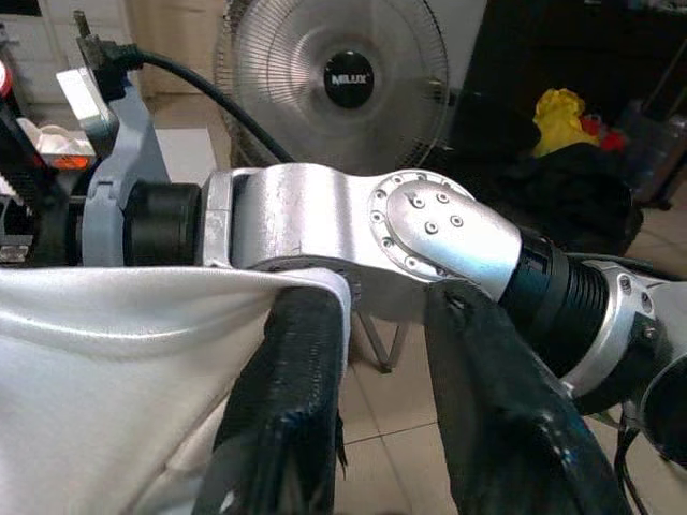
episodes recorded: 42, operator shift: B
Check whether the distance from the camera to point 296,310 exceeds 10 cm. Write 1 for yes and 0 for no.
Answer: 0
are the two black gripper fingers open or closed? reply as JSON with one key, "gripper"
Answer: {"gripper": "open"}
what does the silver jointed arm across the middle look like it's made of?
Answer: Metal
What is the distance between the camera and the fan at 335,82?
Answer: around 76.3 cm
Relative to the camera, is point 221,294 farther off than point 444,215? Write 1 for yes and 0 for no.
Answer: 0
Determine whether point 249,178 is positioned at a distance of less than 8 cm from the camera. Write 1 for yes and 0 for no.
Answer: 0
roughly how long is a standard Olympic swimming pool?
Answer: An Olympic swimming pool is 50 metres long.
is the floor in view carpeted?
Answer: No, it's tiled
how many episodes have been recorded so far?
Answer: 42 episodes
